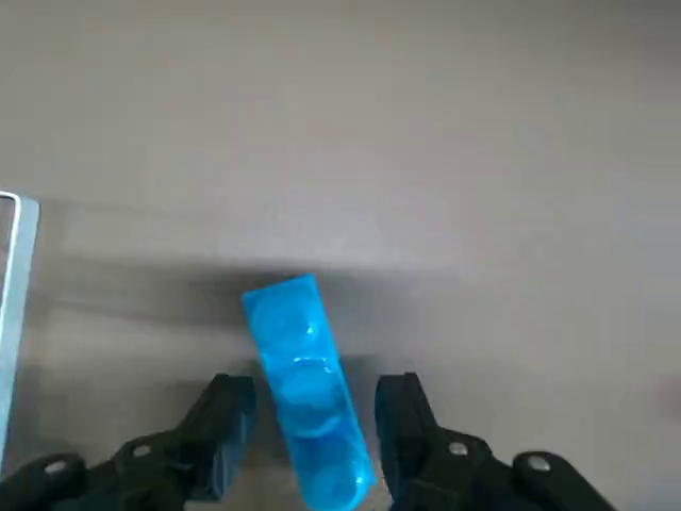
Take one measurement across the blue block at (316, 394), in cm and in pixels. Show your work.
Physical size ≈ 2.8 cm
Edge pixels: (277, 407), (346, 386)
Size in the image = √((346 − 277)² + (407 − 386)²) = 72 px
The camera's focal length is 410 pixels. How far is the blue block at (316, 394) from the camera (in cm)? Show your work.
Depth = focal length × physical size / size in the image = 410 × 2.8 / 72 = 15.9 cm
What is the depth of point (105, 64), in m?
0.208
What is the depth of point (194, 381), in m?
0.206
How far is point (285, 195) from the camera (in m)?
0.214
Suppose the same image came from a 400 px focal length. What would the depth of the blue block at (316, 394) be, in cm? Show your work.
Depth = focal length × physical size / size in the image = 400 × 2.8 / 72 = 15.6 cm
